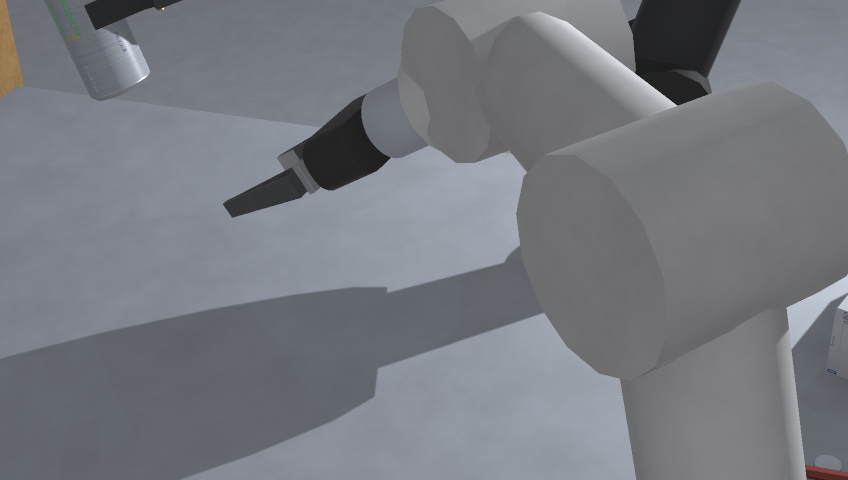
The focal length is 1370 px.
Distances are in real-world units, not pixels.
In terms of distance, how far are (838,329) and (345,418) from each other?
0.379 m

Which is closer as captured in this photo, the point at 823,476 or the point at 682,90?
the point at 823,476

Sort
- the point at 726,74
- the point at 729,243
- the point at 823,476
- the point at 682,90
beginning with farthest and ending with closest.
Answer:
the point at 726,74 → the point at 682,90 → the point at 823,476 → the point at 729,243

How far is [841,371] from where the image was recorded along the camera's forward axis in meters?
1.055

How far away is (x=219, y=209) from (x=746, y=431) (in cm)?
77.2

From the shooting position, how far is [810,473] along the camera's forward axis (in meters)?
0.963

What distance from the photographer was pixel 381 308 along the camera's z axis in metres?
1.151

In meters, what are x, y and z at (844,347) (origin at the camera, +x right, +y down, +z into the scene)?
(0.319, 0.082, 1.043)

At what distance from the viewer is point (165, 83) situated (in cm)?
332.8

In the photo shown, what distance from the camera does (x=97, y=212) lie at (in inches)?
50.82

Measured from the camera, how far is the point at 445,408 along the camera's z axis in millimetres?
1043

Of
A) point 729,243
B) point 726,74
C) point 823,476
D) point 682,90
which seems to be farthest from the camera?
point 726,74

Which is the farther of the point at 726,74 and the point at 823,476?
the point at 726,74

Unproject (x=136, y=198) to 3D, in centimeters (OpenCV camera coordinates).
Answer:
(-27.4, -4.0, 131.0)

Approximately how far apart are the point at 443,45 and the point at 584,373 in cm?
33.8

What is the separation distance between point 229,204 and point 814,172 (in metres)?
0.540

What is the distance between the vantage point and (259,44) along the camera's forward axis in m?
3.493

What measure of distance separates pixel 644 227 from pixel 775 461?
0.143 meters

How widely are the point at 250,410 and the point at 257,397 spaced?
0.051 feet

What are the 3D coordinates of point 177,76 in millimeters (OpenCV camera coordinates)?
(-603, -400, 3357)

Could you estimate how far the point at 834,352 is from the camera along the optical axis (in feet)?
3.448

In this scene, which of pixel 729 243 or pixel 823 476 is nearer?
pixel 729 243

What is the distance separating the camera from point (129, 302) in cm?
116.9
